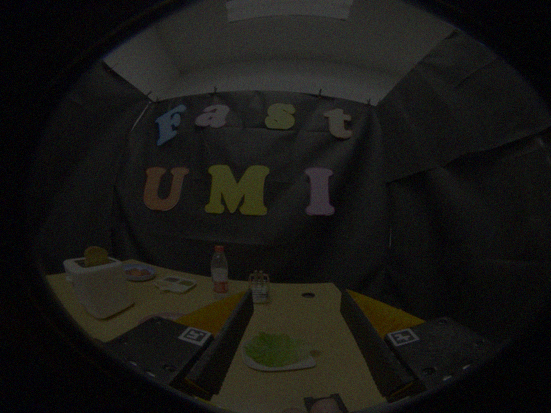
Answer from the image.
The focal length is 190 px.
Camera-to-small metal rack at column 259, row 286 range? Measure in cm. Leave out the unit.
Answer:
60.6
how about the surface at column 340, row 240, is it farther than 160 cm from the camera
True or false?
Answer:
False
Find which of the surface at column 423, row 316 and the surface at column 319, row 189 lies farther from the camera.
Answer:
surface at column 319, row 189
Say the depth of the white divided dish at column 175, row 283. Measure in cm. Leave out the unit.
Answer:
63.6
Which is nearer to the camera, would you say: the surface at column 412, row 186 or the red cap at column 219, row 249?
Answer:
red cap at column 219, row 249
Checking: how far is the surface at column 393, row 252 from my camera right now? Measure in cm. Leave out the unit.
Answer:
83.7
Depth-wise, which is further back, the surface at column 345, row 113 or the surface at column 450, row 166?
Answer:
surface at column 345, row 113
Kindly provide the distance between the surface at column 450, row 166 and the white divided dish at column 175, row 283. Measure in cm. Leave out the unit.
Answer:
128.3
